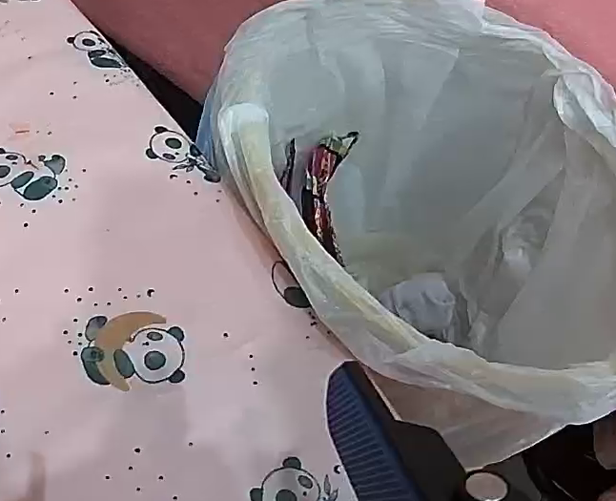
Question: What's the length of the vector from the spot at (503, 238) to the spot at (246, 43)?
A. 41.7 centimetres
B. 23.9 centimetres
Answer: B

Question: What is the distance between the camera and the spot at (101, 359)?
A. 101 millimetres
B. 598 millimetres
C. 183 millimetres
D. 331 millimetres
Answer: C

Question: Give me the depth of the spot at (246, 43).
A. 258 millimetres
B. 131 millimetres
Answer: A

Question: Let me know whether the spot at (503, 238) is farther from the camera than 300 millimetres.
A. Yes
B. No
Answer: A

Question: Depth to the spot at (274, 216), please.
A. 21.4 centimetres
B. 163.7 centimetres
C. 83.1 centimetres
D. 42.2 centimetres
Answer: A

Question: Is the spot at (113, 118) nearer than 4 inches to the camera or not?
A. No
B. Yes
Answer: A

